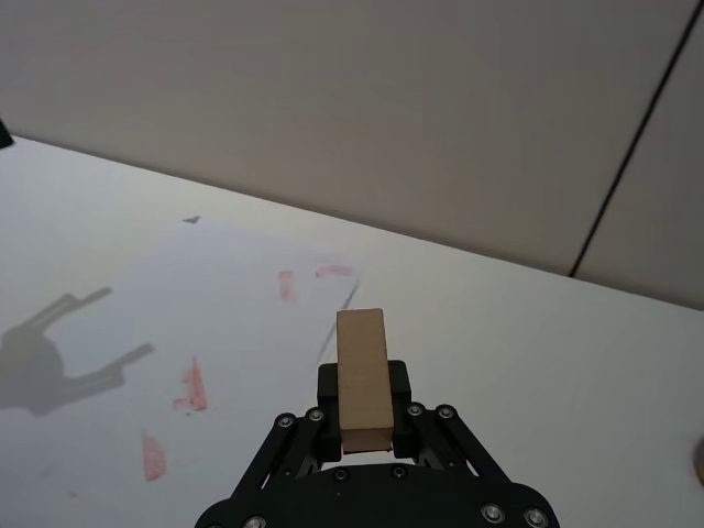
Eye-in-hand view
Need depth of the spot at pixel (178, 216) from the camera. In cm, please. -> 47.1
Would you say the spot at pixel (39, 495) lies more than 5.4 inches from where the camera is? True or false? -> true
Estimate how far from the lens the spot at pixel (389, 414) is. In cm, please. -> 14.8
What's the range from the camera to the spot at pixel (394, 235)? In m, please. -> 0.455
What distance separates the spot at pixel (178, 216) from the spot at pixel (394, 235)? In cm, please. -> 23.5
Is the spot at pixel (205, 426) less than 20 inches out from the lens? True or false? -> true
